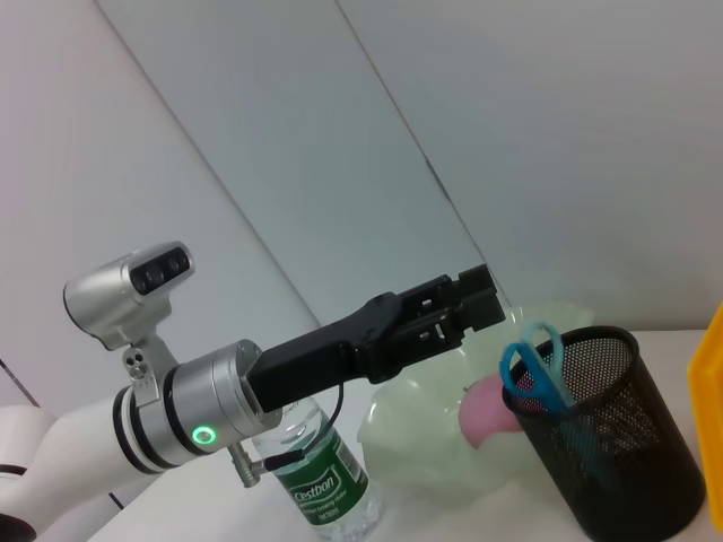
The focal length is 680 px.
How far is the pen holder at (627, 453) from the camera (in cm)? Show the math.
Physical size ≈ 7.8 cm
Opposite edges: (550, 476), (665, 407)
Apparent size = √((665 - 550)² + (476 - 407)²) = 134 px
Distance = focal length · physical size / apparent size = 680 · 7.8 / 134 = 39.6 cm
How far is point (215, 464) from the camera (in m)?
0.845
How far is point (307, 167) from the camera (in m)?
0.816
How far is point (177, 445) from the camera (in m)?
0.446
